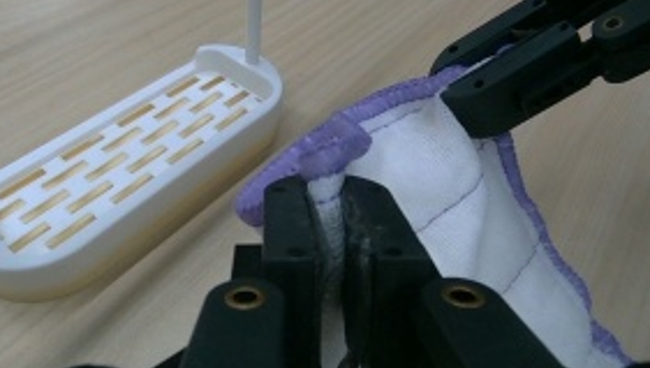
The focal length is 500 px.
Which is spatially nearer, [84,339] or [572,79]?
[572,79]

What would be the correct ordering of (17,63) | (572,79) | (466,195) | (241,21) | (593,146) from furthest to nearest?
(241,21) > (593,146) > (17,63) > (572,79) > (466,195)

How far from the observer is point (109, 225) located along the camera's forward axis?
7.28 inches

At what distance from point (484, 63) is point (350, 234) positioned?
0.306 ft

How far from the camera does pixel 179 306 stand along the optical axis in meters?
0.195

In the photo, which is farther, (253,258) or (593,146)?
(593,146)

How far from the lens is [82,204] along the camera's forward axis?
0.204 metres

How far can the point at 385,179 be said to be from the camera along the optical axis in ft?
0.394

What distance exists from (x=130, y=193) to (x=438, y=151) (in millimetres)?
139

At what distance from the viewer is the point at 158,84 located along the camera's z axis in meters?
0.256

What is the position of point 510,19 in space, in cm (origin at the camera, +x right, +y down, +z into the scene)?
(5.8, -5.2, 16.5)

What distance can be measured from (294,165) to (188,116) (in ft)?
0.503

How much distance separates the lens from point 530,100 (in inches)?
6.09

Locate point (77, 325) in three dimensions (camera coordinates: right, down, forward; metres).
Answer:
(-0.094, 0.053, 0.182)

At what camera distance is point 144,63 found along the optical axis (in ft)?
0.949

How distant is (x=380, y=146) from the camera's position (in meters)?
0.125

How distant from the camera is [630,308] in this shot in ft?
0.756

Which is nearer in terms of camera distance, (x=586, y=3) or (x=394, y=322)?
(x=394, y=322)

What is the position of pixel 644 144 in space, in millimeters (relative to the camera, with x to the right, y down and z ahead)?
(186, -23, 309)

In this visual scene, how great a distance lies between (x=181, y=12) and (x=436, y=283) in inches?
12.23

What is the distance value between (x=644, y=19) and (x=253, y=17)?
16.2 cm

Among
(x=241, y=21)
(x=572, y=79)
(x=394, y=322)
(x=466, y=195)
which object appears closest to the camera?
(x=394, y=322)
